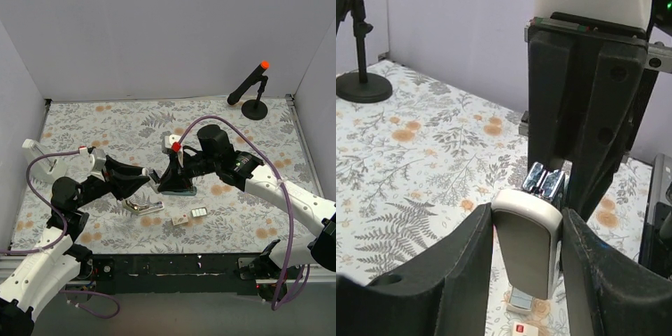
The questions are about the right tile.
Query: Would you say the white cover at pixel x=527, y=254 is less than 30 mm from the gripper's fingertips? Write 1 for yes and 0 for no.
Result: 1
